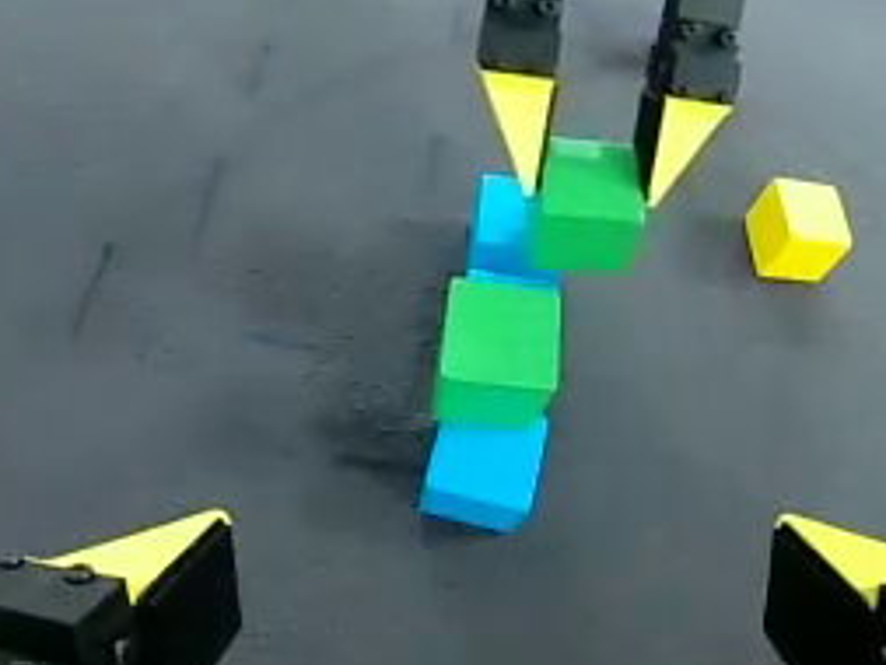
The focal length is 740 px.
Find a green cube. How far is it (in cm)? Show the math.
Pixel: (502, 327)
Opposite edges: (492, 424), (508, 285)
Apparent span = sqrt((508 - 492)^2 + (424 - 285)^2) = 140 px
Actual span: about 3.8 cm
Depth = focal length * actual span / apparent span = 740 * 3.8 / 140 = 20.1 cm
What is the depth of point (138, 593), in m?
0.07
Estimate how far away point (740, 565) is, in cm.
22.6
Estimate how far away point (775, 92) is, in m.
0.36
